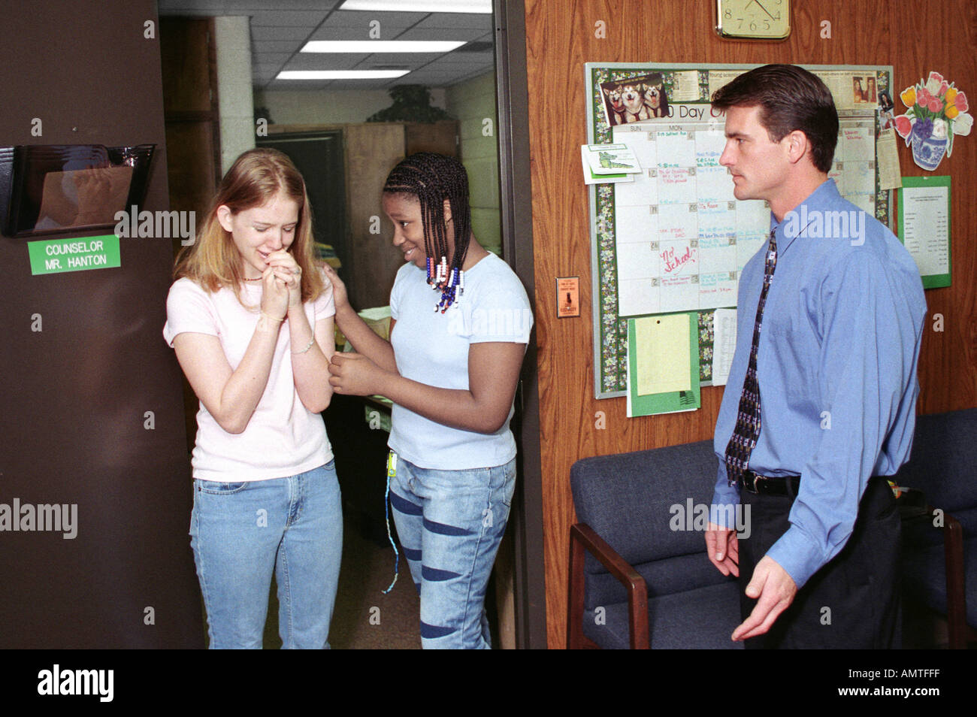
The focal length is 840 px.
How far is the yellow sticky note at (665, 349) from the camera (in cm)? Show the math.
Endpoints: (663, 315), (663, 393)
Physical span ≈ 24.4 cm
Span in pixels = 393 - 315 = 78 px
Depth = focal length * physical span / span in pixels = 840 * 24.4 / 78 = 262.8 cm
